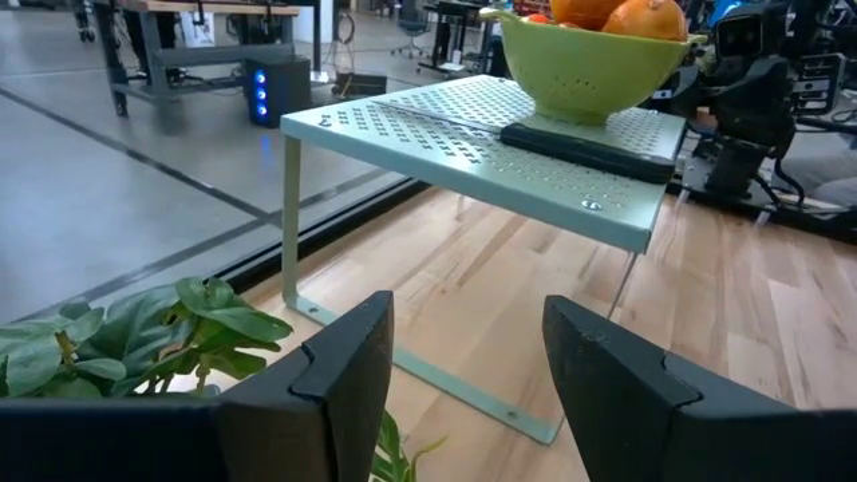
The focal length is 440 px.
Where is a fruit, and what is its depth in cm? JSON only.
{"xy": [652, 24], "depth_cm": 30.2}
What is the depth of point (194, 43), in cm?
340.2
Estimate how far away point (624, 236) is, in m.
0.192
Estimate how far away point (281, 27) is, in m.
3.676
